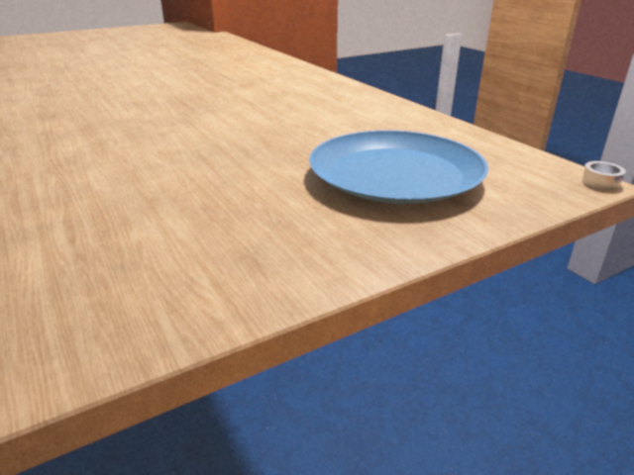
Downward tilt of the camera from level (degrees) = 31 deg
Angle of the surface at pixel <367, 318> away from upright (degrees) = 0 deg
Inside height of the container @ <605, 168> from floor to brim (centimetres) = 1.3 cm
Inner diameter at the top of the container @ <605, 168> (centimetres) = 2.9 cm
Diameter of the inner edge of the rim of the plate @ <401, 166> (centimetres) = 18.1 cm
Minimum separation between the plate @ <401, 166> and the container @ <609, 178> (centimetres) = 10.3 cm
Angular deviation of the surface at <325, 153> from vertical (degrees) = 53 deg
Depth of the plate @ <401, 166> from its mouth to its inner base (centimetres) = 1.5 cm
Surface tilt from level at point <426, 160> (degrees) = 0 deg
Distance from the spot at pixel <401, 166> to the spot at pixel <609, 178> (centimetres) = 21.0 cm
